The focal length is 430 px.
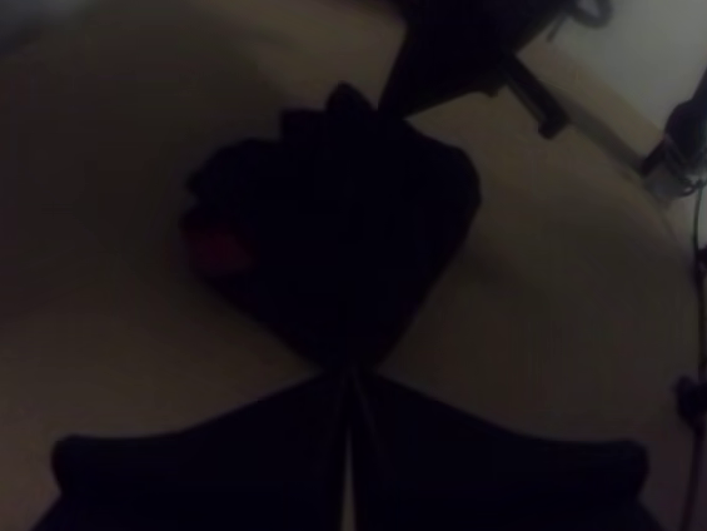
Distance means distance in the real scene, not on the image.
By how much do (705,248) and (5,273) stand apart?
77.2cm

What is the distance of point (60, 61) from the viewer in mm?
308

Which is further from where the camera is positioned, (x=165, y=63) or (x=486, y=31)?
(x=165, y=63)

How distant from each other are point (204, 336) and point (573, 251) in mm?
321

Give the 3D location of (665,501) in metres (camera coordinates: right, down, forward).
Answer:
(0.256, 0.193, 0.245)

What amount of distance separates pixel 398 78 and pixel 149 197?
0.595ft

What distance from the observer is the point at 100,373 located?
19.5 cm

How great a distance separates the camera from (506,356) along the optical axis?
27.7cm

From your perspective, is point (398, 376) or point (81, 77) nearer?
point (398, 376)

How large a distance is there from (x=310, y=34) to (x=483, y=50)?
278 mm

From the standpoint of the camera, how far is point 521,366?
276mm

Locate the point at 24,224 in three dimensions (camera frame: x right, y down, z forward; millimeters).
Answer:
(-214, -27, 221)

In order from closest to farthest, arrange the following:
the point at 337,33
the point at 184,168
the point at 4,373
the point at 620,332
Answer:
the point at 4,373 → the point at 184,168 → the point at 620,332 → the point at 337,33

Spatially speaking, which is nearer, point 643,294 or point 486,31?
point 486,31

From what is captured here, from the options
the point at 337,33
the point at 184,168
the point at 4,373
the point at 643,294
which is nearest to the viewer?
the point at 4,373

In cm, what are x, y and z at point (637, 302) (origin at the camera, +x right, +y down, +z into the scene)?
(27.8, 3.6, 35.6)

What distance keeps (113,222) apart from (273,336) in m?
0.127

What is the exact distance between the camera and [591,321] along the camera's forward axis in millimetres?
322

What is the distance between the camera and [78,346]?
0.650ft

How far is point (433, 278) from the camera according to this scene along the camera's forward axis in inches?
10.95

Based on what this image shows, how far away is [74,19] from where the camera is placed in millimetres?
348

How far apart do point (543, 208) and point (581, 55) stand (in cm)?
62.1

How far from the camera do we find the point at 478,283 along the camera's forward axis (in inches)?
11.99
